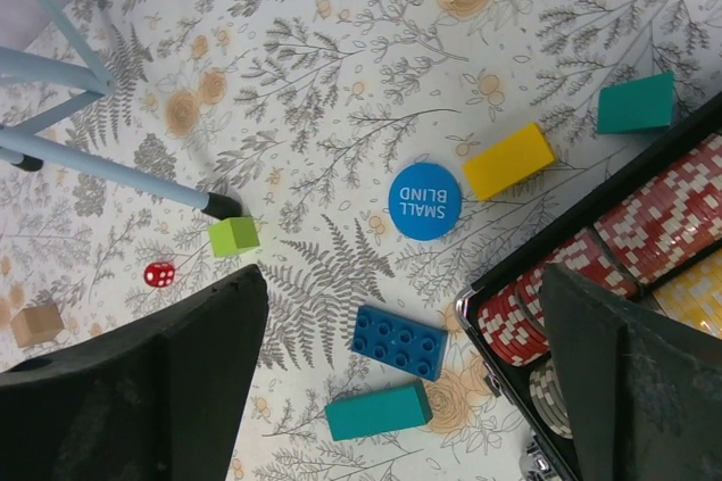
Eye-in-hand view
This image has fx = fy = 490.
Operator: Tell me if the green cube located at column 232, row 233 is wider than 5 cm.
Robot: no
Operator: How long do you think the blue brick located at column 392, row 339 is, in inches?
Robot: 2.5 in
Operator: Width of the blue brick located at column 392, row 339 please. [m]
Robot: 0.033 m
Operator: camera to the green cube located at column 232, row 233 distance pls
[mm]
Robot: 364 mm
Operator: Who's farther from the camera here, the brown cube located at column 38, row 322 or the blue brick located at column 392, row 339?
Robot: the brown cube
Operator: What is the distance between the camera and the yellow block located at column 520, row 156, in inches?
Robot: 11.1 in
